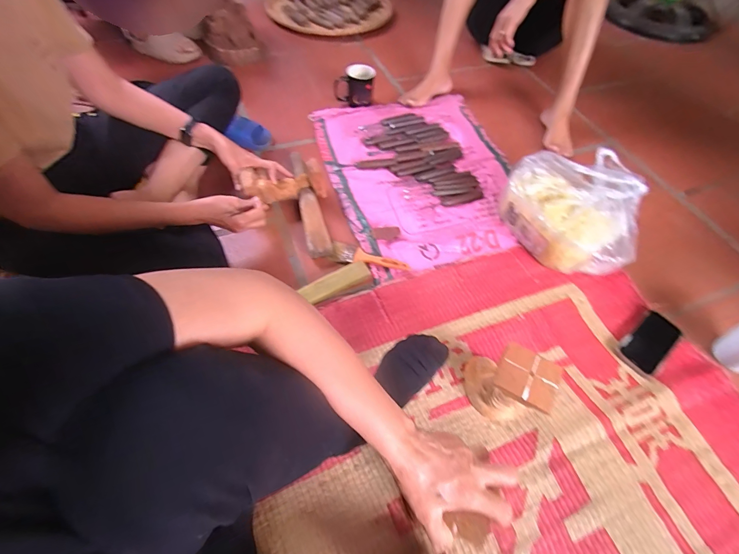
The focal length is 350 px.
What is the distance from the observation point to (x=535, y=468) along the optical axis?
0.555 meters

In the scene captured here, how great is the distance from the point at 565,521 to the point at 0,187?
94.9 cm

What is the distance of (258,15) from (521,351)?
4.259 feet

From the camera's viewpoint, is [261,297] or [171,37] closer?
[261,297]

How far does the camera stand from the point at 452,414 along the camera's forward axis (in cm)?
59.3

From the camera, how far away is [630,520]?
52.3 cm

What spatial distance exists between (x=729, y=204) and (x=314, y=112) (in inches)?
48.05

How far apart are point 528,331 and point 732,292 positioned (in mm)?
468

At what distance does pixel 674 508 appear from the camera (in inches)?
20.97

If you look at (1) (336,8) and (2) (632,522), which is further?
(1) (336,8)

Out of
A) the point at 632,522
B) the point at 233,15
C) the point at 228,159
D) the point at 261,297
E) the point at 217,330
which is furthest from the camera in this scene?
the point at 233,15

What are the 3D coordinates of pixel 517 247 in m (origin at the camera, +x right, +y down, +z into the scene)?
(0.338, -0.067, 0.790)

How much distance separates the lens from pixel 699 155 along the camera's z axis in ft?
3.439

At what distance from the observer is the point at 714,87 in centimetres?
120.4

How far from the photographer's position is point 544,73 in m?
1.175

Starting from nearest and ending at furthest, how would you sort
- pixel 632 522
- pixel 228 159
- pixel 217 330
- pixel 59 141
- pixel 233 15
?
pixel 217 330 < pixel 632 522 < pixel 59 141 < pixel 228 159 < pixel 233 15

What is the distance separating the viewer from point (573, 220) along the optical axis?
27.79 inches

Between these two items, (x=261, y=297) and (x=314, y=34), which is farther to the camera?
(x=314, y=34)

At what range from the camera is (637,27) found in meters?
1.396

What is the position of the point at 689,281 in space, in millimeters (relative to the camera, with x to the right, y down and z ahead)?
(683, 9, 739)

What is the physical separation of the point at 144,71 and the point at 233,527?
51.03 inches

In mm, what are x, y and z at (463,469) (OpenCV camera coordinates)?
(96, 197, 356)

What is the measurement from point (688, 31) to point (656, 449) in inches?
63.29
